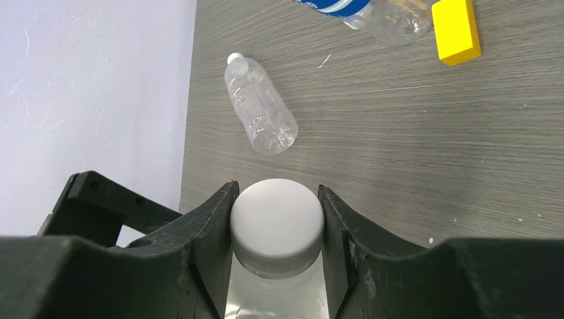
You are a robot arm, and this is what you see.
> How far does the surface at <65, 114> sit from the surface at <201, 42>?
32.0 cm.
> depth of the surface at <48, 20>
55.3 cm.
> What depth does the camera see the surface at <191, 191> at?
65.5 cm.
